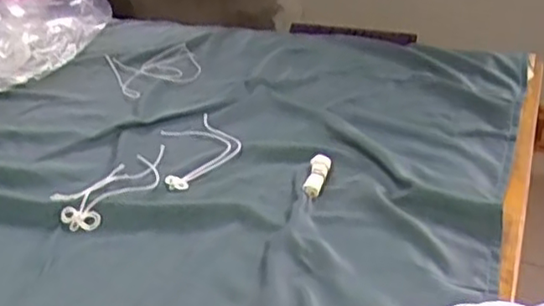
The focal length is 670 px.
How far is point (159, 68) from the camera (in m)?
0.895
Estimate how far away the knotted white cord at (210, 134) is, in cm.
72.4
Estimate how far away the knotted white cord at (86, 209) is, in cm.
64.9
